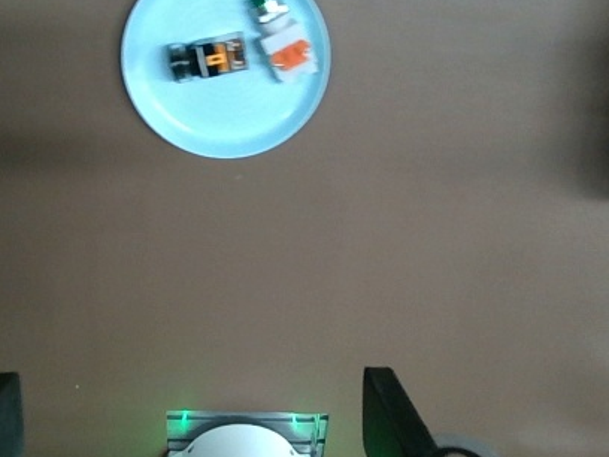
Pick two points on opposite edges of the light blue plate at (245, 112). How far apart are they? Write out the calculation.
Physical size ~ 18.7 cm
Edge pixels: (121, 56), (329, 56)
Size in pixels = 329 - 121 = 208 px
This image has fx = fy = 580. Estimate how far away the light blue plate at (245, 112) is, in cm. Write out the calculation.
Distance from the camera = focal length * physical size / size in pixels = 580 * 18.7 / 208 = 52.1 cm
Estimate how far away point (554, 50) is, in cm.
53.2
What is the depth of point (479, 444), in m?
0.716
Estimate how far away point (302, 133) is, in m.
0.561
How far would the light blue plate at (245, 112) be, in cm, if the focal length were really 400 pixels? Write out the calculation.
Distance from the camera = focal length * physical size / size in pixels = 400 * 18.7 / 208 = 36.0 cm
